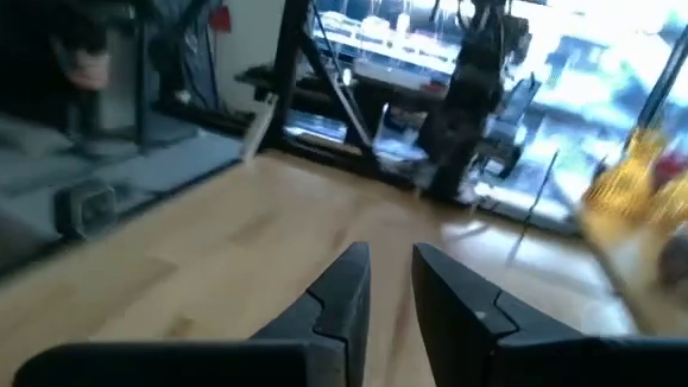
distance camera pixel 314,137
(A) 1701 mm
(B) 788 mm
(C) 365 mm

(B)

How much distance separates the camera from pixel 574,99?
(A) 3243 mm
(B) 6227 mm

(A)

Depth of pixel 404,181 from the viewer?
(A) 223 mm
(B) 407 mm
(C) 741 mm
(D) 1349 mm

(C)

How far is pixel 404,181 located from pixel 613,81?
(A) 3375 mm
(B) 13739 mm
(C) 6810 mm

(A)

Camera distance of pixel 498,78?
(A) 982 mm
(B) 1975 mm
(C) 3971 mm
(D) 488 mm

(D)

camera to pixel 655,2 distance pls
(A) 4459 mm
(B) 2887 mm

(B)

